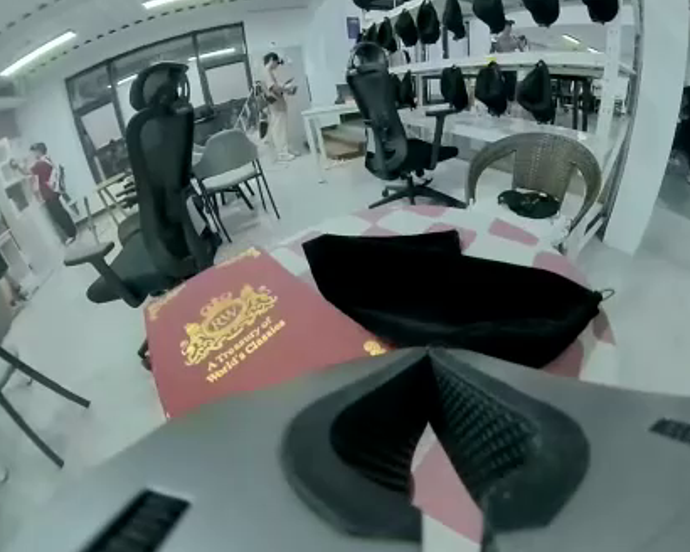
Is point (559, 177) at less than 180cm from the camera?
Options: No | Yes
Yes
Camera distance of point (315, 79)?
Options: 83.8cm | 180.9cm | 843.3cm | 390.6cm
390.6cm
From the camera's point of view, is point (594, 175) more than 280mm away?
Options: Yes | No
Yes
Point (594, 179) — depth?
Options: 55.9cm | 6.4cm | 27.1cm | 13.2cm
55.9cm
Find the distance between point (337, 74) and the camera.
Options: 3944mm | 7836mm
3944mm
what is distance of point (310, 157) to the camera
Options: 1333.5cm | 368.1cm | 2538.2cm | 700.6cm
368.1cm
